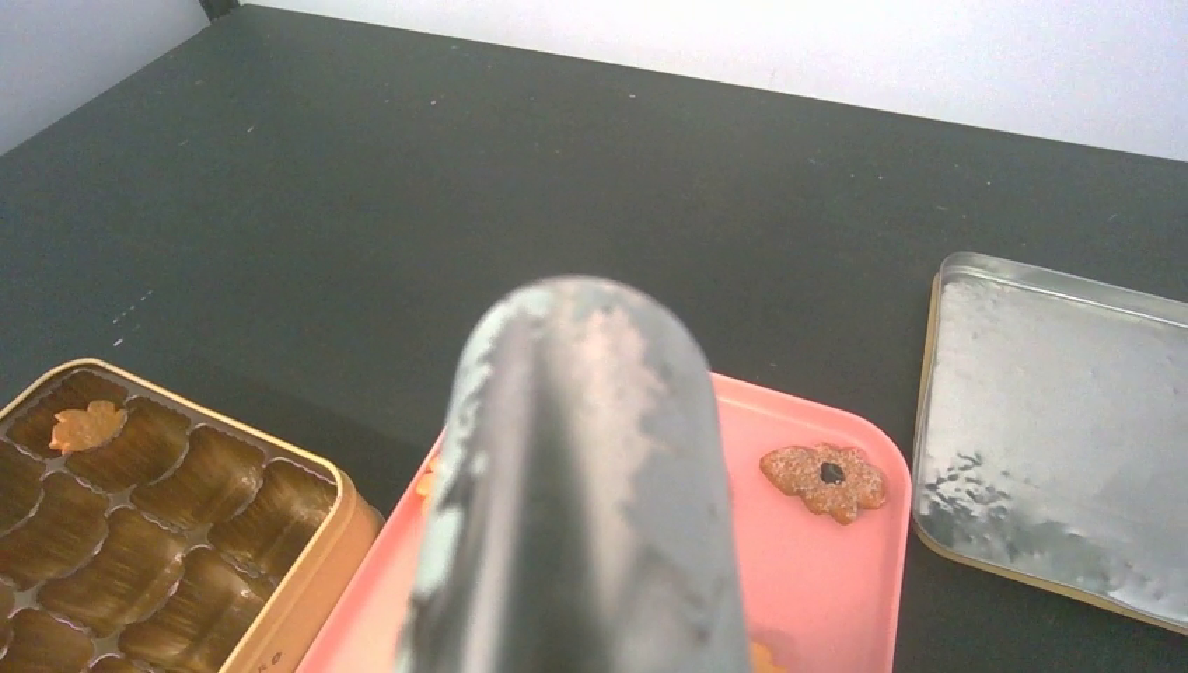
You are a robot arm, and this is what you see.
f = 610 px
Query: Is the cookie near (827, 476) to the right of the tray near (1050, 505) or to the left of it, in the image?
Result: Left
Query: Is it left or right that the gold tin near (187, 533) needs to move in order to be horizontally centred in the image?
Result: Right
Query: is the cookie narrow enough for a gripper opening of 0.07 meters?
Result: Yep
